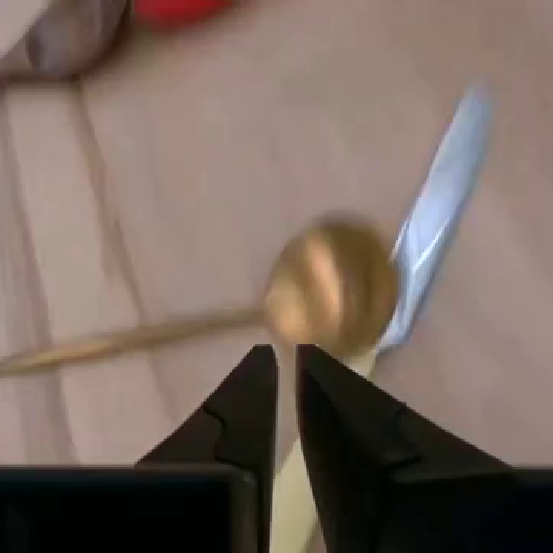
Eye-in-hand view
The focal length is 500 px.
On screen, must the pale-handled knife at x=440, y=200 move down or up to reach the gold spoon at x=329, y=289?
down
In the wrist camera image, does the gold spoon at x=329, y=289 need to be moved right or left to be at the pale-handled knife at x=440, y=200?
right
Does the gripper overshoot the gold spoon at x=329, y=289 with its fingertips when it advances 100 mm in its pointing direction?
yes
After the gripper moves 50 mm in its pointing direction, are the fingertips beyond the point level with the pale-handled knife at x=440, y=200?
no
